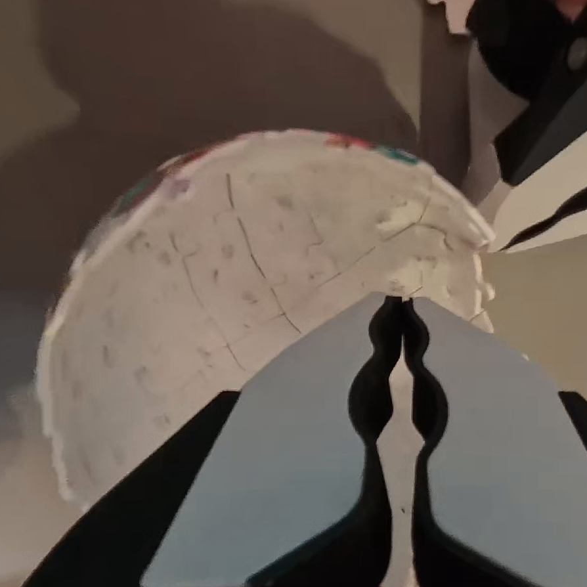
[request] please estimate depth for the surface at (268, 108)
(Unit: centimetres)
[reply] 19.0 cm
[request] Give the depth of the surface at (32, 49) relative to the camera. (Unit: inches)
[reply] 7.5 in
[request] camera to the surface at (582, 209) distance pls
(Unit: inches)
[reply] 5.8 in
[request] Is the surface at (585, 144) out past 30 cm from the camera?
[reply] nope
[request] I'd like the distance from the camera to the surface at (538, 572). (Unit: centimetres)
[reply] 5.7 cm
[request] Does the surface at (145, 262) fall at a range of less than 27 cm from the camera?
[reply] yep
